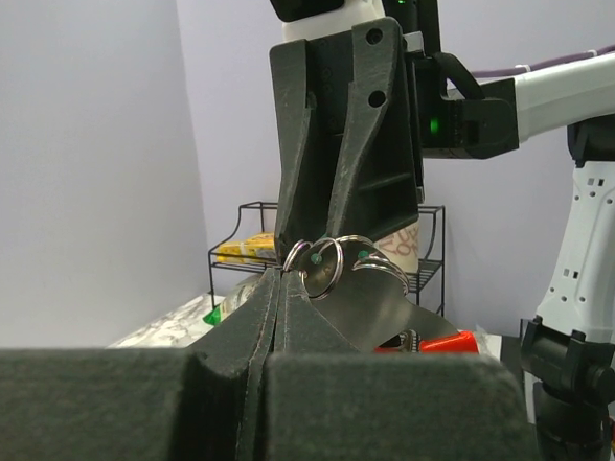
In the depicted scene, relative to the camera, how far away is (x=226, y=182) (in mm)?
1024

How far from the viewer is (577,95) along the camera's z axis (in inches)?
14.42

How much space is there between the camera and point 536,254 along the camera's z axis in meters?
0.757

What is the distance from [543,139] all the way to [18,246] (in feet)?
2.978

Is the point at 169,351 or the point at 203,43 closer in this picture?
the point at 169,351

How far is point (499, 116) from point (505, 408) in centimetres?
31.8

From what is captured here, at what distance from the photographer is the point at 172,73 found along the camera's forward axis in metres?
0.944

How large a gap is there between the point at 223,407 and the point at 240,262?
77.2 cm

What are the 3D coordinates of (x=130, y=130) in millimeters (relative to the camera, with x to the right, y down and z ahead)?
(-373, -211, 851)

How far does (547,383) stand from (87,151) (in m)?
0.824

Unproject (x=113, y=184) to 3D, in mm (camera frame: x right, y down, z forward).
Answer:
(-395, -94, 822)

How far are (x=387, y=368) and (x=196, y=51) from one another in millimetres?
1061

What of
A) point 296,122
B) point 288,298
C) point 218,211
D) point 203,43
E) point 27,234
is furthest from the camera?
point 218,211

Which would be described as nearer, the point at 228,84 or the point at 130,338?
the point at 130,338

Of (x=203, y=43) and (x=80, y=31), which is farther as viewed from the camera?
(x=203, y=43)

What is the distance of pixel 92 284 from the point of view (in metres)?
0.793

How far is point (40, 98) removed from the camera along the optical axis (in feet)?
2.234

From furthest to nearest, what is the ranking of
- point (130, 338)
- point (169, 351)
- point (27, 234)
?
point (130, 338) → point (27, 234) → point (169, 351)

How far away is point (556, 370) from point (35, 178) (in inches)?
32.04

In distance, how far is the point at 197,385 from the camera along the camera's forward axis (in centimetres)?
4.1

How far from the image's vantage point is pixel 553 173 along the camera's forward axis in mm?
715

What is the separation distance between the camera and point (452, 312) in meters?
0.844

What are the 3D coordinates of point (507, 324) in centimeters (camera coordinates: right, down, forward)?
(39.3, 18.5, 80.7)
